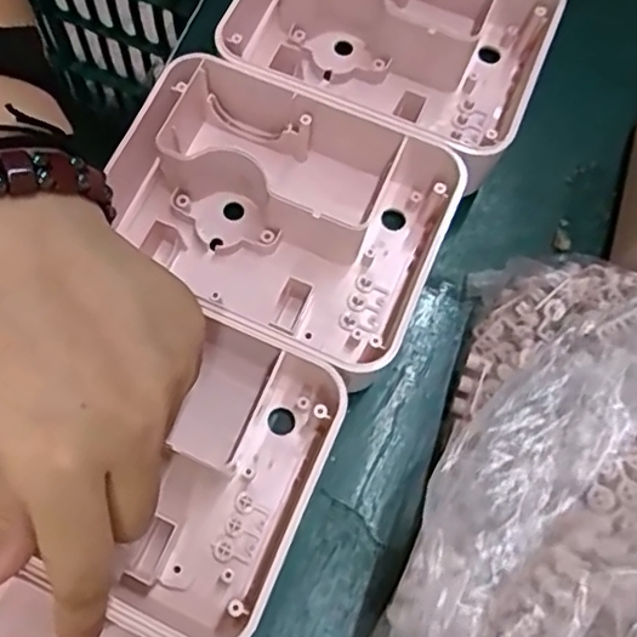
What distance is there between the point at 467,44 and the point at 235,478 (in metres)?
0.20

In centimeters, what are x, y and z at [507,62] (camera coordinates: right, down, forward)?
(8.6, -11.8, 32.6)

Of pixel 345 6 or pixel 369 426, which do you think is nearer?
pixel 369 426

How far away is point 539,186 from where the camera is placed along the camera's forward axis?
0.32 metres

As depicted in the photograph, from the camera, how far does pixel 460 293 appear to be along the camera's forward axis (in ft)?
0.98

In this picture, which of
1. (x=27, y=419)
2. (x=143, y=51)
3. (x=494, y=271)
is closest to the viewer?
(x=27, y=419)

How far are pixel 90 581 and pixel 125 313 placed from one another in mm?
72

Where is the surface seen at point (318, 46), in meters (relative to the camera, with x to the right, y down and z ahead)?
(-0.001, -0.126, 0.319)

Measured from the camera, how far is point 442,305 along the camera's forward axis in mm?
298

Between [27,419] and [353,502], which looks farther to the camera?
[353,502]

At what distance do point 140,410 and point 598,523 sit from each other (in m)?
0.15

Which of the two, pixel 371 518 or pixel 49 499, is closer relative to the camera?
pixel 49 499

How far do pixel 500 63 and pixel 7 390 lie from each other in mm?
262

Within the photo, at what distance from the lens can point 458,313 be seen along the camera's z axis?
0.969 ft

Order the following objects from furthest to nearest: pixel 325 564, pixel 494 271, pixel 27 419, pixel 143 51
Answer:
pixel 143 51 → pixel 494 271 → pixel 325 564 → pixel 27 419

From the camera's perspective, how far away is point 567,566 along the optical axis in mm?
229

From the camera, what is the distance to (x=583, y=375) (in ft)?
0.80

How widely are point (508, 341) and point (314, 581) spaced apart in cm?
11.5

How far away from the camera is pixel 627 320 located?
251mm

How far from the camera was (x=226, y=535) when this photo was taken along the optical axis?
10.21 inches

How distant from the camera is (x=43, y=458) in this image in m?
0.17

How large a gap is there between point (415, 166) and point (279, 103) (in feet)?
0.20

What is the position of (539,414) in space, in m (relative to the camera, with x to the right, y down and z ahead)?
(0.071, 0.030, 0.241)
